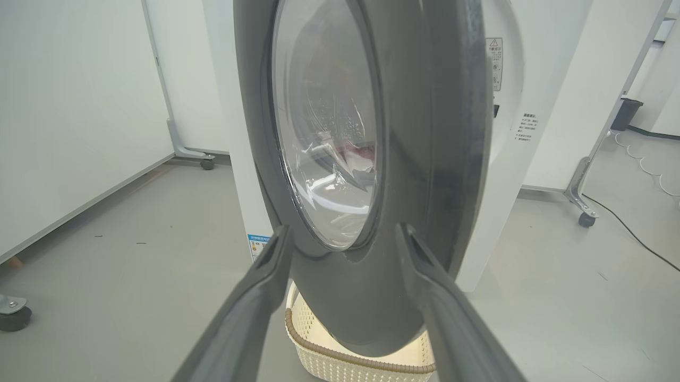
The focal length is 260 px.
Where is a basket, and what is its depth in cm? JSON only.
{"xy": [331, 362], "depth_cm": 33.9}
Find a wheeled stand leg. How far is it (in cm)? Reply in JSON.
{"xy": [586, 219], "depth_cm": 89.8}
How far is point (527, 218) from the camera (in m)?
0.932
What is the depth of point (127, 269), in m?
0.642
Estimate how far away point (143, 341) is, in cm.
48.6
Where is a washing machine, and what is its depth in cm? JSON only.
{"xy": [395, 107], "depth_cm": 12.0}
